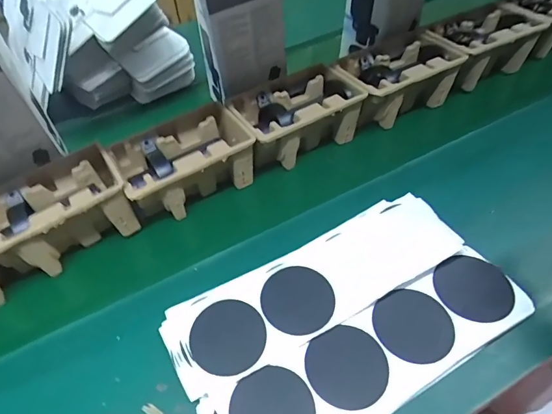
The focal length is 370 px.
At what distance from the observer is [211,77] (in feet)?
2.684

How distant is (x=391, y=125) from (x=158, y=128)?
46.4 cm

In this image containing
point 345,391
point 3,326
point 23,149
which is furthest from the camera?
point 23,149

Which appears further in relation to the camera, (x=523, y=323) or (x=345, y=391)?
(x=523, y=323)

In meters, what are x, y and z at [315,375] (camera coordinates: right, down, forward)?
(0.044, 0.197, 0.438)

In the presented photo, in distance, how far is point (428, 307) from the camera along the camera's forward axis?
480mm

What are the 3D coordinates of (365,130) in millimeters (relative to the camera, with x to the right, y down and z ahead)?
(181, -158, 786)

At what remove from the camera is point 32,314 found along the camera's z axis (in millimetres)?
587

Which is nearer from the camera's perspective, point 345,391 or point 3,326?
point 345,391

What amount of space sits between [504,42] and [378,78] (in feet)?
0.862

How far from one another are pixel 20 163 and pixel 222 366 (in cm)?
51.7

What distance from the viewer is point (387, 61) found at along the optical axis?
2.518ft

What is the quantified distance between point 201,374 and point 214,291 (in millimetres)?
109

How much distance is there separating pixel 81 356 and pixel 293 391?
287 millimetres

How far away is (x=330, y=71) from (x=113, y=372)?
2.086 feet

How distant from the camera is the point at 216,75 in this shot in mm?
772

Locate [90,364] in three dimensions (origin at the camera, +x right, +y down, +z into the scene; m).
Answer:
(-0.246, 0.209, 0.478)

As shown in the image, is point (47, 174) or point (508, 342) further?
point (47, 174)

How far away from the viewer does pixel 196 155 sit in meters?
0.601

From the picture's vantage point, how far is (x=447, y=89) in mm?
777

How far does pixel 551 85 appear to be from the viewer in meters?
0.930

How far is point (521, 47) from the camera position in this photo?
2.668ft

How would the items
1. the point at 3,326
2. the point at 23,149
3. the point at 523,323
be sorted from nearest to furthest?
the point at 523,323 → the point at 3,326 → the point at 23,149
